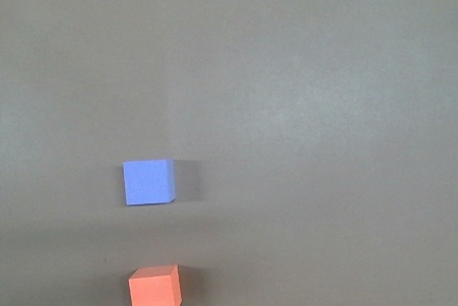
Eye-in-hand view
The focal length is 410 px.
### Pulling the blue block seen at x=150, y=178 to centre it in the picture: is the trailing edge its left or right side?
left

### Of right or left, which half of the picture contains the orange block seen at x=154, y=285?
left

